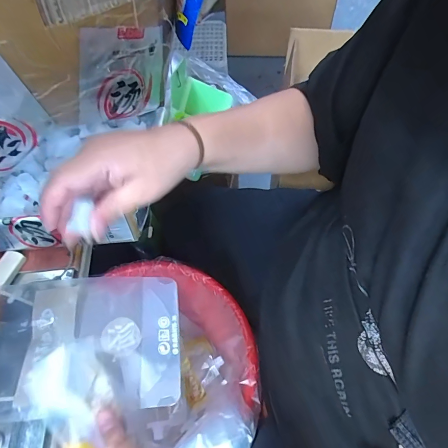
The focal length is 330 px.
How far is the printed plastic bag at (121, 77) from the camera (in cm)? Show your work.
Opposite edges: (111, 27), (111, 125)
True size ≈ 12.4 cm
Apparent size = 125 - 27 = 98 px
Depth = focal length × true size / apparent size = 330 × 12.4 / 98 = 41.8 cm
